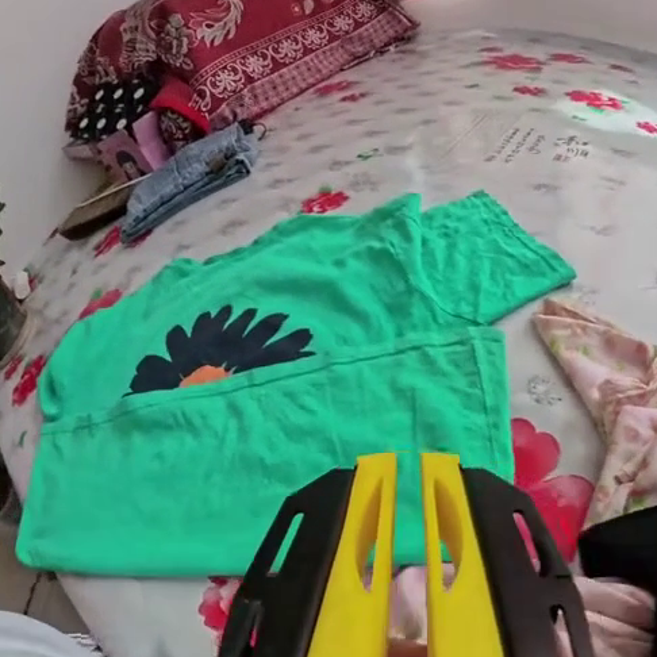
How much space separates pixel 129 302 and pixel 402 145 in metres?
0.67

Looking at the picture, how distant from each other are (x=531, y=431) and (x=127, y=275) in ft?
3.00

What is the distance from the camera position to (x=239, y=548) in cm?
36.3

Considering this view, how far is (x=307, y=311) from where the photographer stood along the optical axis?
1.805 feet

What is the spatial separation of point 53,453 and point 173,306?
34.2cm

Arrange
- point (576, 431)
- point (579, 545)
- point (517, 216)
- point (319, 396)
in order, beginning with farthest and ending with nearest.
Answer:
1. point (517, 216)
2. point (319, 396)
3. point (576, 431)
4. point (579, 545)

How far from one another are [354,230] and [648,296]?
0.45 metres

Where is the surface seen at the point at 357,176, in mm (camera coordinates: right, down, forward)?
(52, -321, 794)

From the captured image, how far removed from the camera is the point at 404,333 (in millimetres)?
476

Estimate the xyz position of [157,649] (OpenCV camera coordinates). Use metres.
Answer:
(-0.224, 0.349, 0.314)

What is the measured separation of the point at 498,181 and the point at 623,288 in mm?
318

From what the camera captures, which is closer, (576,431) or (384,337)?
(576,431)

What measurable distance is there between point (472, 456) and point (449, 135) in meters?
0.76

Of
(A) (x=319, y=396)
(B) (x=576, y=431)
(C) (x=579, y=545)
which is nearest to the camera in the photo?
(C) (x=579, y=545)

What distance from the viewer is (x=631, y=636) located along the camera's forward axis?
13.5 centimetres

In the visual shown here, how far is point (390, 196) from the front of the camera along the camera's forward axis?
27.66 inches

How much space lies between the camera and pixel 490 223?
566mm

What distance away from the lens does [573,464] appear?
0.30 m

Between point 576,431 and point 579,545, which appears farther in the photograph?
point 576,431

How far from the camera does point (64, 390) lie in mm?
646

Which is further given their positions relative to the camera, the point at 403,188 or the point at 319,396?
the point at 403,188

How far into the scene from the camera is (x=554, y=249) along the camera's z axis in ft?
1.64

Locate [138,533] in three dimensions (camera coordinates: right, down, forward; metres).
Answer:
(-0.260, 0.242, 0.416)
